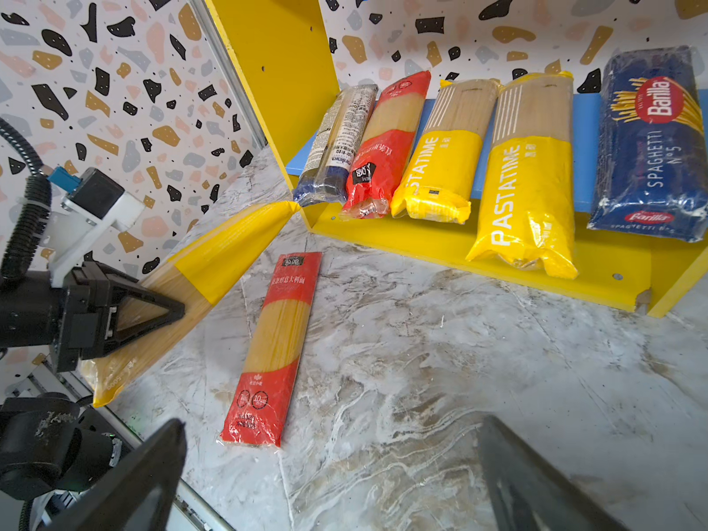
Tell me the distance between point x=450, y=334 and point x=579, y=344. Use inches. 5.5
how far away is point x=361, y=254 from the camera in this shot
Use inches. 20.7
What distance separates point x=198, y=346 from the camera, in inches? 19.2
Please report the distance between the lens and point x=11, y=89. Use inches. 18.0
